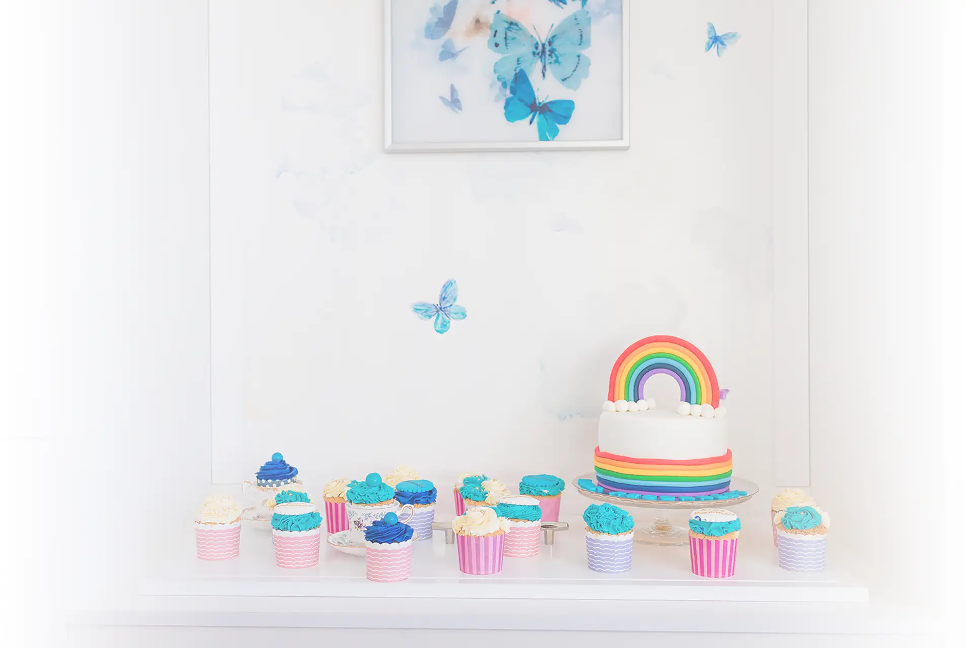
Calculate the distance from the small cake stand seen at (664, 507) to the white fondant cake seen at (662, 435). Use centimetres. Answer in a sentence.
From the small cake stand seen at (664, 507) to the white fondant cake seen at (662, 435) it is 9.3 cm.
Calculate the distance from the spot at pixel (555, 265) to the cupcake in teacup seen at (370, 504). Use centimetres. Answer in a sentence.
From the spot at pixel (555, 265) to the cupcake in teacup seen at (370, 504) it is 47.0 cm.
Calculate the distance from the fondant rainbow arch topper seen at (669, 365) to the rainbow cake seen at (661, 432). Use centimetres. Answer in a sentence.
From the fondant rainbow arch topper seen at (669, 365) to the rainbow cake seen at (661, 432) it is 11.5 cm.
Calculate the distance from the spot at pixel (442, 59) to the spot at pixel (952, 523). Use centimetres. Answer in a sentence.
From the spot at pixel (442, 59) to the spot at pixel (952, 523) it is 95.9 cm.
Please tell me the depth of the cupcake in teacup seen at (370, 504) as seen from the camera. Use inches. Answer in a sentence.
The range from the camera to the cupcake in teacup seen at (370, 504) is 52.2 in.
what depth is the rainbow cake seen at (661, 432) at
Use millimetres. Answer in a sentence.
Along the camera's viewing axis, the rainbow cake seen at (661, 432) is 1305 mm out.
